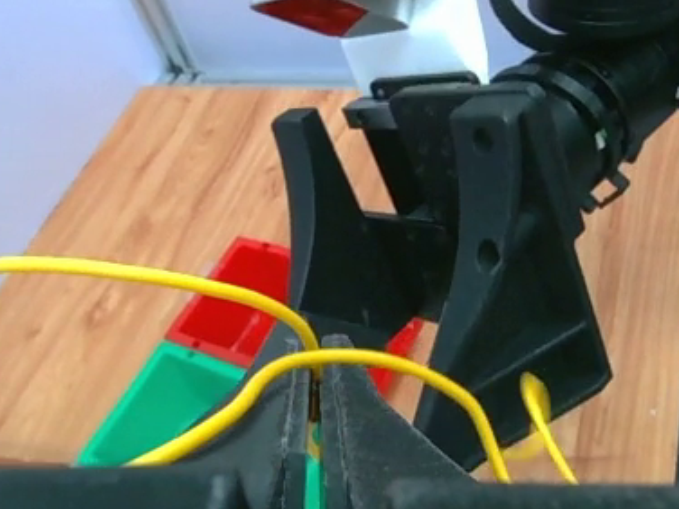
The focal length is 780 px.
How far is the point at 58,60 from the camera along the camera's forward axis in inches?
36.10

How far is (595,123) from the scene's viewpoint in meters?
0.279

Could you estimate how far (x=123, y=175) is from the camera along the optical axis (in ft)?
3.086

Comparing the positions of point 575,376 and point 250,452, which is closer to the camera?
point 250,452

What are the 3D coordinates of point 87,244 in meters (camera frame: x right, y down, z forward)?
(-0.286, -0.011, 0.874)

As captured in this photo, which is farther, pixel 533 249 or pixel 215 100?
pixel 215 100

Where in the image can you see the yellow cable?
[82, 271]

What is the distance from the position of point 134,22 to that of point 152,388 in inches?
23.35

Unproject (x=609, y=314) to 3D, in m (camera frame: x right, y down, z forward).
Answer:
(0.223, 0.050, 0.653)

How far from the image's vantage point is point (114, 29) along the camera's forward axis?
3.281ft

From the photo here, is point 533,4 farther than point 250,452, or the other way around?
point 533,4

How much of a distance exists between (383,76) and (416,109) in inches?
0.90

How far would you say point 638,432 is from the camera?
0.583 metres

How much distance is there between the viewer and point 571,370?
0.822ft

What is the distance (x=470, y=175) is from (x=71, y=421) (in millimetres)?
596

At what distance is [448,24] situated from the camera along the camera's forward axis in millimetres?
247

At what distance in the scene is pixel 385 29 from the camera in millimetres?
253

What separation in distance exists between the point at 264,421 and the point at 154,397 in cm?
57.2
